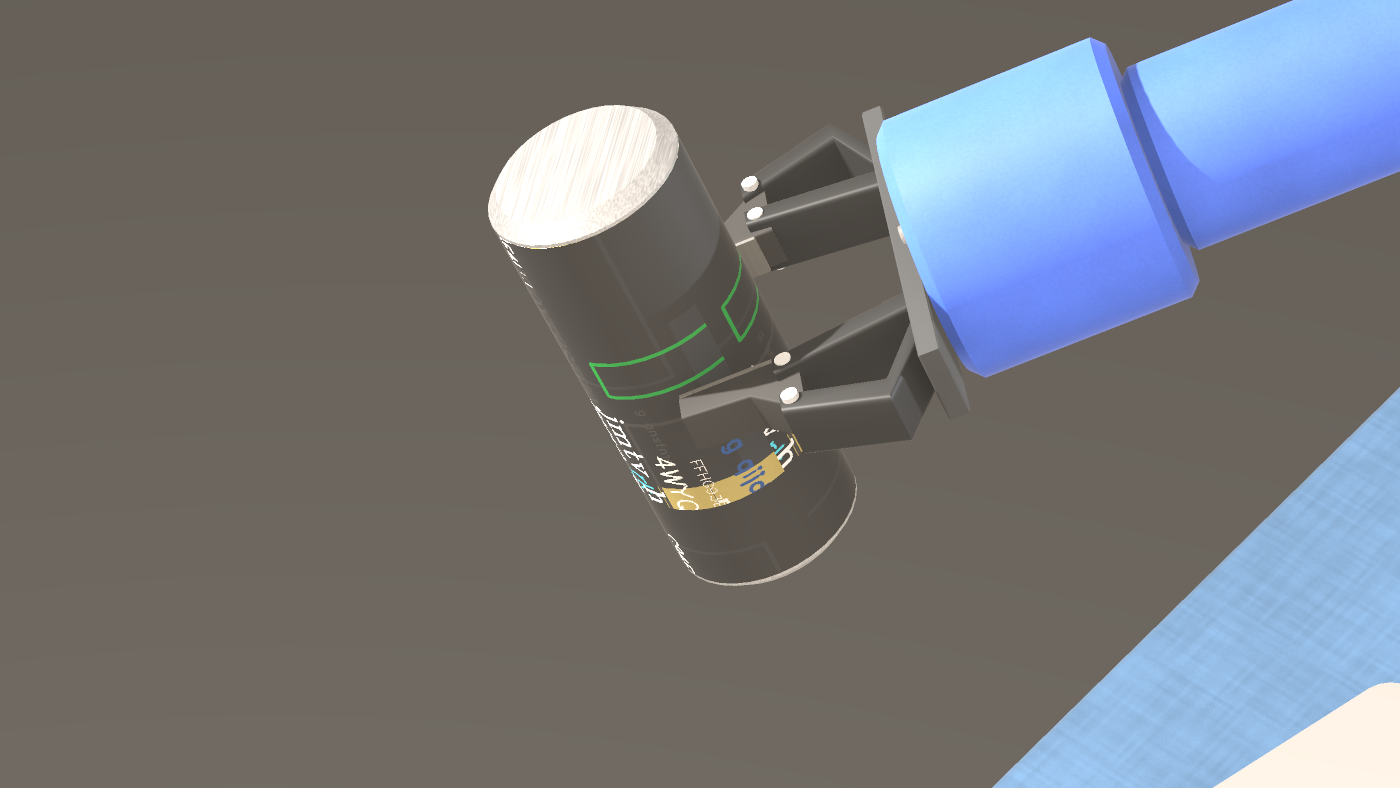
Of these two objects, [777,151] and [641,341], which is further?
[777,151]

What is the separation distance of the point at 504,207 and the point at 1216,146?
7.14 inches

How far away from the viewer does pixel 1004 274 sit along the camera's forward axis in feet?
3.284

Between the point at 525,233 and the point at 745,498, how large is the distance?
0.101 meters

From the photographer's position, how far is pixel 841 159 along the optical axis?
3.551 feet

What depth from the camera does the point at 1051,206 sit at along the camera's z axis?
99.6 cm

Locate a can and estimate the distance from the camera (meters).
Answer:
(664, 336), 1.013 meters

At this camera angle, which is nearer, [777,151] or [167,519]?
[167,519]

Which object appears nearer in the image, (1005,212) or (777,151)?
(1005,212)

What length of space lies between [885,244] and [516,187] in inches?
56.74

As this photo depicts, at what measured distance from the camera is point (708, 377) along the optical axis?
102.4cm

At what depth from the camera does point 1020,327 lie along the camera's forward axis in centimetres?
101.1

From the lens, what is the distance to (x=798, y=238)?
1065 mm

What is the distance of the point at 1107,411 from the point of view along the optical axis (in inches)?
92.18

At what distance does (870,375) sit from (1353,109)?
140 mm

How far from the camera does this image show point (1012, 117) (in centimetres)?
100.5

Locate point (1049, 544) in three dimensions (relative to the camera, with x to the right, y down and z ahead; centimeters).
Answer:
(20.1, 8.6, 227.0)

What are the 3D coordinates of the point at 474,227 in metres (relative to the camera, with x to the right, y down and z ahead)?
(-0.141, -0.104, 2.465)
